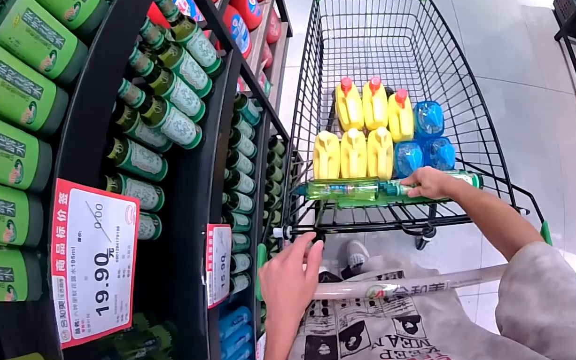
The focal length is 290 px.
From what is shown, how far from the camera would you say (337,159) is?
2.589ft

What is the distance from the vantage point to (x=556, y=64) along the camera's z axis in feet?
4.146

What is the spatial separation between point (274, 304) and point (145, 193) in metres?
0.265

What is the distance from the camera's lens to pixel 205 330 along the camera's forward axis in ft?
1.406

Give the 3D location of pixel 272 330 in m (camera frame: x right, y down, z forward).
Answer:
(-0.028, 0.216, 0.375)

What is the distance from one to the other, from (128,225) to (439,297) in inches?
16.91

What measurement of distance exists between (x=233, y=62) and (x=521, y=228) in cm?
55.5

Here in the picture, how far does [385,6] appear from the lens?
2.652ft

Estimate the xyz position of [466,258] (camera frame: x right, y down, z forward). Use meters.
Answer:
(0.856, 0.400, 1.181)

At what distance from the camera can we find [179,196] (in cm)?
49.2

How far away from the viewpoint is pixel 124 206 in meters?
0.255

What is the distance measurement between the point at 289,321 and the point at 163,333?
23.1cm

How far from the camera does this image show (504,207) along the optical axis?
33.1cm

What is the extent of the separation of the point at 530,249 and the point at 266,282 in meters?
0.354

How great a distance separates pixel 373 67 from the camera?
0.957 meters

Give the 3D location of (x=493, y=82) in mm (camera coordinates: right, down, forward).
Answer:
(1167, -557, 1275)

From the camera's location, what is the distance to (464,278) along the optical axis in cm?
36.8

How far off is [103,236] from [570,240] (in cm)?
206.2
